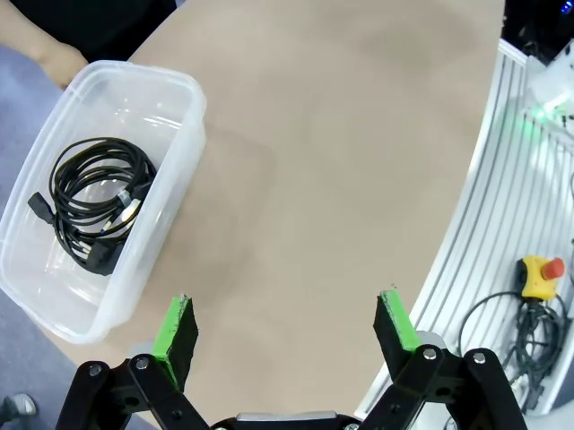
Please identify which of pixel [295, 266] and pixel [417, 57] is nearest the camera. Pixel [295, 266]
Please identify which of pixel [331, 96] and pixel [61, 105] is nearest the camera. Pixel [61, 105]
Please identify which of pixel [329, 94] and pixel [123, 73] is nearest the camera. Pixel [123, 73]
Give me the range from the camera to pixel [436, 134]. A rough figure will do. 45 cm
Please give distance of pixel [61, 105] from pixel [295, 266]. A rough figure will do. 38 cm
